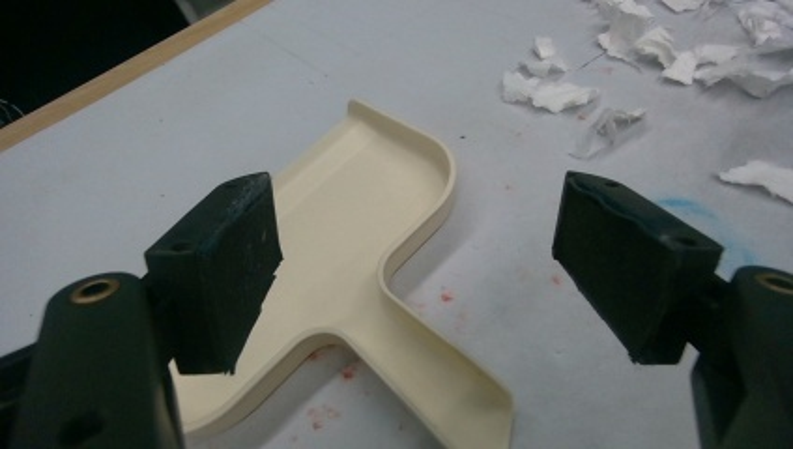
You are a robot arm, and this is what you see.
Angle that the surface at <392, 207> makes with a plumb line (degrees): 87
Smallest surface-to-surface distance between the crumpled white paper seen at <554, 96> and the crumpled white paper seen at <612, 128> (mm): 11
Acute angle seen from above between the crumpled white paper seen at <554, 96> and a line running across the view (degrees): 34
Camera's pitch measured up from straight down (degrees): 37
